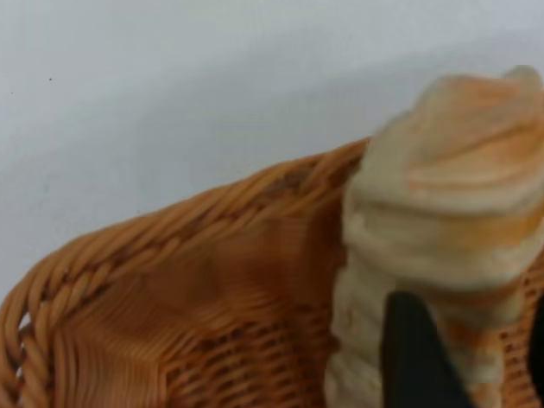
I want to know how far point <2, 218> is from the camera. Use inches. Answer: Somewhere near 7.4 in.
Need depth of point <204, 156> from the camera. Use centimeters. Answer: Point <204, 156> sits about 20.5 cm away.
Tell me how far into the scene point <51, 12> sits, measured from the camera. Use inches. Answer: Approximately 8.6 in.
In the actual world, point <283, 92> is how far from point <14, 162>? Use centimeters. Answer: It's about 10.7 cm.
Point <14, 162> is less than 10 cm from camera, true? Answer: Nope
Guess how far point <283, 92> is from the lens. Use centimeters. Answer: Depth: 22.2 cm.
